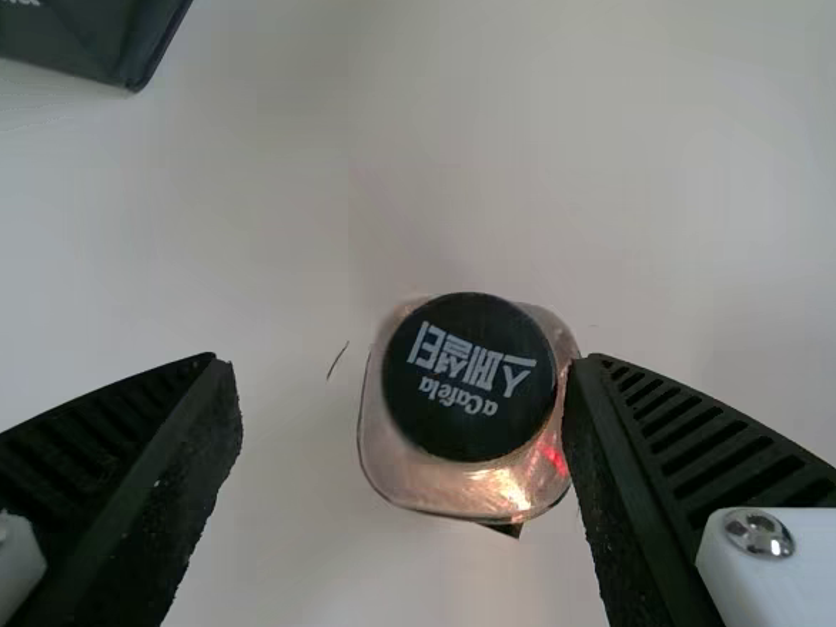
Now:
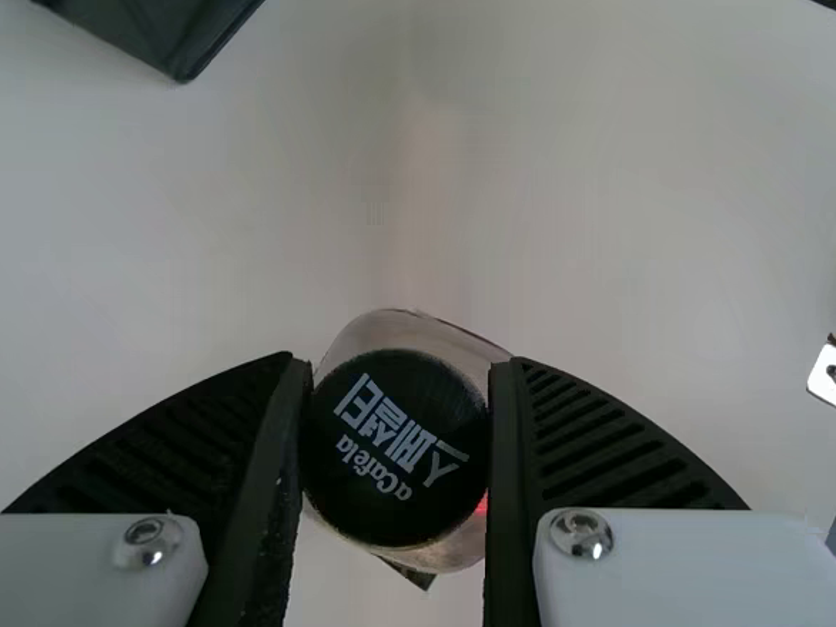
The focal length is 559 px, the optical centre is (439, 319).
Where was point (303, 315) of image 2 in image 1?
[318, 292]
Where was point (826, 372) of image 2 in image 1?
out of view
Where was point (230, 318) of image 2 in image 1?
[244, 313]
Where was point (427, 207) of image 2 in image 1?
[417, 154]
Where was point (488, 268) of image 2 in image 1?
[496, 199]
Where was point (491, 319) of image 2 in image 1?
[512, 249]
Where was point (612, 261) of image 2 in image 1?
[621, 162]
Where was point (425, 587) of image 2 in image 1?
[515, 534]
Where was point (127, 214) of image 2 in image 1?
[112, 235]
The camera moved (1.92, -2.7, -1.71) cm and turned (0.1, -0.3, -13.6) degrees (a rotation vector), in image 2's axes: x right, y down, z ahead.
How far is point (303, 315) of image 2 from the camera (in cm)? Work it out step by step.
Same point in image 1: (318, 292)
Lens distortion: small
Corrected for the turn = (318, 292) rotated by (-0.1, 0.3, 13.6) degrees = (331, 266)
Parallax in y = 266 - 315 = -49 px
Pixels from centre = 266 - 319 = -53 px
Depth = (focal length * move down - pixels from centre * move ahead) / parallax = (559 * (-2.7) - (-53) * (-1.71)) / (-49) = (-1509.3 - 90.63) / (-49) = -1599.93 / (-49) = 32.7 cm
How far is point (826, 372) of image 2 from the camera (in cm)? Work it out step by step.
Same point in image 1: out of view, so can't triangulate
Depth: about 31.5 cm
